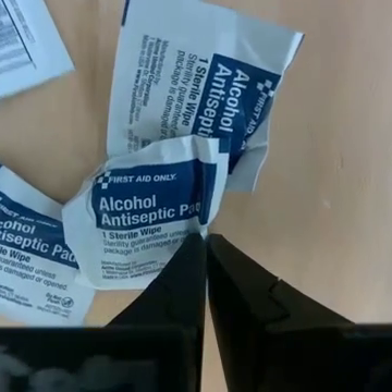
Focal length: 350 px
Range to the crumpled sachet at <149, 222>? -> roughly 10.0 cm
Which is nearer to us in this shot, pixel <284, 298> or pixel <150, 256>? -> pixel <284, 298>
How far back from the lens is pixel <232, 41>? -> roughly 9.1 cm
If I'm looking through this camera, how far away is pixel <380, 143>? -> roughly 10.5 cm
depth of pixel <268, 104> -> roughly 9.6 cm
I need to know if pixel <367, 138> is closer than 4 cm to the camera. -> nope
